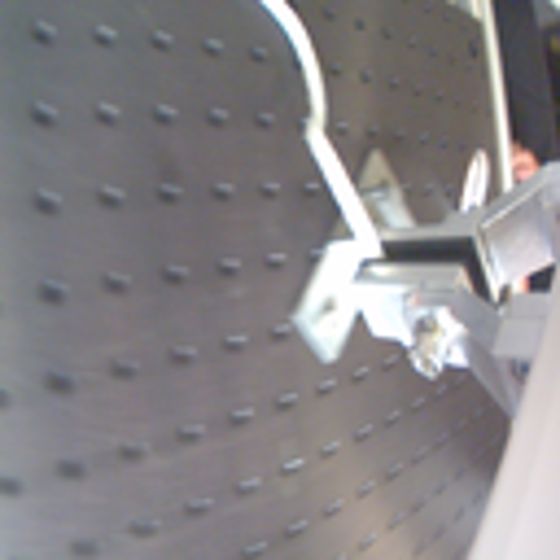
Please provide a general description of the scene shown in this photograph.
The photograph shows a grey, metallic-looking surface covered with regular rows of small dark marks. A pale, bent strip runs down from the top towards a shiny silver assembly on the right. The image is somewhat blurry, and parts of the assembly are brightly lit.
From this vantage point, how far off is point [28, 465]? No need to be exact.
6 inches
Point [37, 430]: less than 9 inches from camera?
yes
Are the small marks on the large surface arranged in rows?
Yes, the small marks are arranged in rows.
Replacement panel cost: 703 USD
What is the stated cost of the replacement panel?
703 USD
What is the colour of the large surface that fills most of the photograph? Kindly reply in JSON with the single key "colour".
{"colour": "grey"}
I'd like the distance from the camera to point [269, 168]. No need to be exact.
8 inches
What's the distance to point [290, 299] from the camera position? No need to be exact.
8 inches
